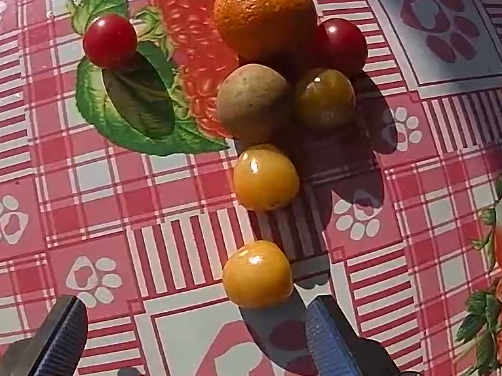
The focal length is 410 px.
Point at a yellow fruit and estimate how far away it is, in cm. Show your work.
Location: (255, 276)
Opposite edges: (223, 284), (289, 266)
Size in the image = √((289 − 223)² + (284 − 266)²) = 68 px
Real size ≈ 2.1 cm
Depth = focal length × real size / size in the image = 410 × 2.1 / 68 = 12.7 cm
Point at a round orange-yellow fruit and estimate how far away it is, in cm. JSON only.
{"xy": [263, 12], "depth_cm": 11.8}
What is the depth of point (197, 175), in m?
0.141
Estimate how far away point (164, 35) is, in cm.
14.9
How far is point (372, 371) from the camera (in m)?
0.076
